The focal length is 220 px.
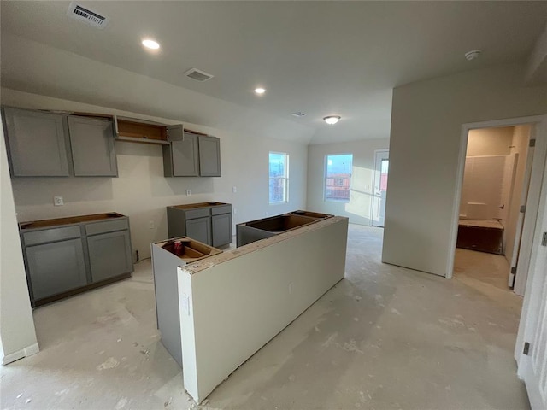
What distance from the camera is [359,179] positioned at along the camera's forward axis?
21.5ft

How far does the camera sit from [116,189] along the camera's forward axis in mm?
3443

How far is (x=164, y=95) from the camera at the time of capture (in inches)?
134

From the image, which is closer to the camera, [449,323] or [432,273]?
[449,323]

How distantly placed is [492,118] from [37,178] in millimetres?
5610

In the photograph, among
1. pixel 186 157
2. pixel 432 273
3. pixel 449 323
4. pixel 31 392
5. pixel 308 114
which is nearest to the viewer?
pixel 31 392

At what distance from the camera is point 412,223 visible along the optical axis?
3.41 meters

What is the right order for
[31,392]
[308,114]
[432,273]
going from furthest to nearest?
[308,114] → [432,273] → [31,392]

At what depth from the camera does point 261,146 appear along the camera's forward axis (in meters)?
5.86

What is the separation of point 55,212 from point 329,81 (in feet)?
13.2

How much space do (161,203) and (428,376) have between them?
4.17 meters

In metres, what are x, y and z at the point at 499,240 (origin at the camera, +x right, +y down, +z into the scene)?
(4.19, 0.66, 4.14)

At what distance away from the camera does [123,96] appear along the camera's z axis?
10.4ft

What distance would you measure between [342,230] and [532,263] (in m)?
1.68

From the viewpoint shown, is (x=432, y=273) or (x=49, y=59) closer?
(x=49, y=59)

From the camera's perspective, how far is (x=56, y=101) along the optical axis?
2.82m

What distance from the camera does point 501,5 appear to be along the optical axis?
1.68m

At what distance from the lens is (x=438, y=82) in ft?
9.86

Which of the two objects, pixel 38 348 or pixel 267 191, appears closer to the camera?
pixel 38 348

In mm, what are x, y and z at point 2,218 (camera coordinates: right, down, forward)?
(-1961, 96, 1617)

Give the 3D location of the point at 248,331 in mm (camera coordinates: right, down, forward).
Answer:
(-199, 1002, 1761)

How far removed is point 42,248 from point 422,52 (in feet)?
15.0

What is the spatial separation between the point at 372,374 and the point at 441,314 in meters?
1.30
